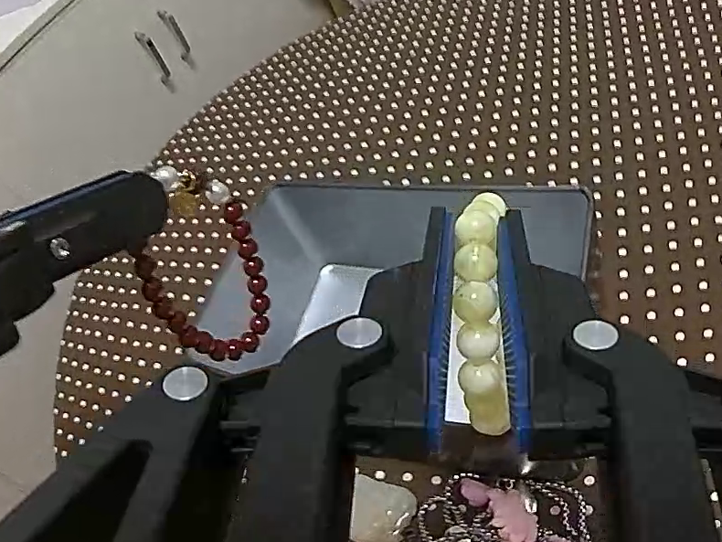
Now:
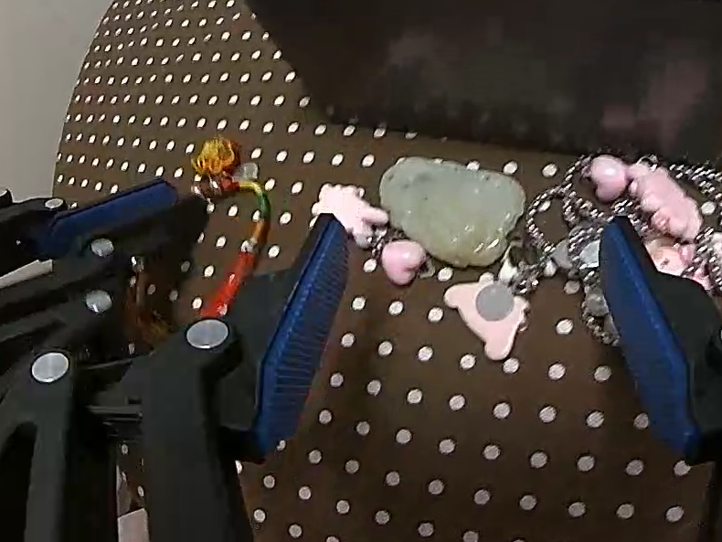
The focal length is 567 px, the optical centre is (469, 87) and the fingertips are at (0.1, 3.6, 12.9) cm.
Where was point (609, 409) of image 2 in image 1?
out of view
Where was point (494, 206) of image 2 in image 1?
[394, 508]
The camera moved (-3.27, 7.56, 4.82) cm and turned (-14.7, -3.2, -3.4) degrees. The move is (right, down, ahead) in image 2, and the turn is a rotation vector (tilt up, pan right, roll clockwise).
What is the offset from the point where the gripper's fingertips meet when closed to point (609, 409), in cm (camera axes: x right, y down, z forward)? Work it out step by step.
Match in image 1: out of view, so can't triangulate
Estimated depth ≈ 11.8 cm
Right of the camera ≈ 3.4 cm
Down from the camera ≈ 7.8 cm
Offset = (right, down, depth) − fingertips = (3.4, 7.8, 11.8) − (0.1, 3.6, 12.9) = (3.3, 4.2, -1.1) cm
Between the fingers? no
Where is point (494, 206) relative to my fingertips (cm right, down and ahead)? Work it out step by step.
Match in image 1: (394, 508)
Lens distortion: too large to triangulate
Estimated depth ≈ 15.3 cm
Right of the camera = (x − centre x) × depth / focal length = (494 − 469) × 15.3 / 567 = 0.7 cm
Down from the camera = (y − centre y) × depth / focal length = (206 − 87) × 15.3 / 567 = 3.2 cm
Offset = (right, down, depth) − fingertips = (0.7, 3.2, 15.3) − (0.1, 3.6, 12.9) = (0.6, -0.4, 2.4) cm
Between the fingers? no
